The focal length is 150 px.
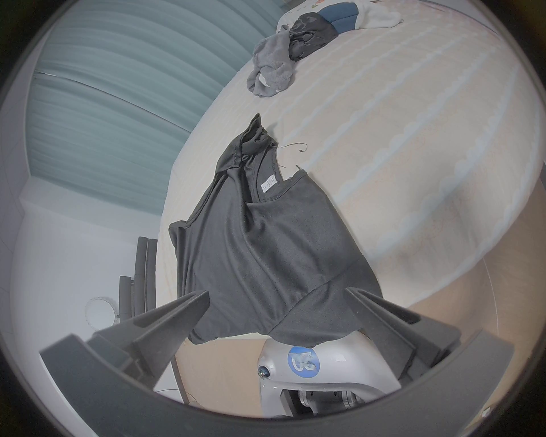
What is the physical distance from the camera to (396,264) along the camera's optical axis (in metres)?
0.114

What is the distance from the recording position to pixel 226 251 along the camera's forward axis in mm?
283

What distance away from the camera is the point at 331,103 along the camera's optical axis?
0.665 ft

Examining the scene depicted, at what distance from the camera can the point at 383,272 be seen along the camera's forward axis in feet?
0.395

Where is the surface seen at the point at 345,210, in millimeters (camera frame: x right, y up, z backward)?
(86, 9, -160)

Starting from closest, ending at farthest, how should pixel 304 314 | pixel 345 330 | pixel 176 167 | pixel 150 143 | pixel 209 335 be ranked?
pixel 345 330 → pixel 304 314 → pixel 209 335 → pixel 176 167 → pixel 150 143

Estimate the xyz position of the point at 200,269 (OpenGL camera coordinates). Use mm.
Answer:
(-184, -129, -343)

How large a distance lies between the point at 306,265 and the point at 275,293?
0.060 metres

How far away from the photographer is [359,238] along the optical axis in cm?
14.4

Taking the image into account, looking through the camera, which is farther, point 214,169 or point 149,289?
point 149,289

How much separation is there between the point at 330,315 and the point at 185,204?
2.062 feet

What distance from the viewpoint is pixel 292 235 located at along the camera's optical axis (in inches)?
7.64

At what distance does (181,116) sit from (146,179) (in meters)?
1.014

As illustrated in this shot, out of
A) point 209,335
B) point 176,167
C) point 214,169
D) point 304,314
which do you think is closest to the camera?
point 304,314

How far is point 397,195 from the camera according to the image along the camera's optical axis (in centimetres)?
12.4

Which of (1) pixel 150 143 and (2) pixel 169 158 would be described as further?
(2) pixel 169 158

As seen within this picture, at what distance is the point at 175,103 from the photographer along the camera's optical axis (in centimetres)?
103.3

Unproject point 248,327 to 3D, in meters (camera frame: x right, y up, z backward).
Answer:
(-0.039, -0.175, -0.204)

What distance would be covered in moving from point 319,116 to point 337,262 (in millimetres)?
231

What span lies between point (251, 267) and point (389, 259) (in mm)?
190

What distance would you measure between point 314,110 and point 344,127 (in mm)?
82

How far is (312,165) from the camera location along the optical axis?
205 mm

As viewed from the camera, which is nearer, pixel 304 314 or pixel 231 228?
pixel 304 314
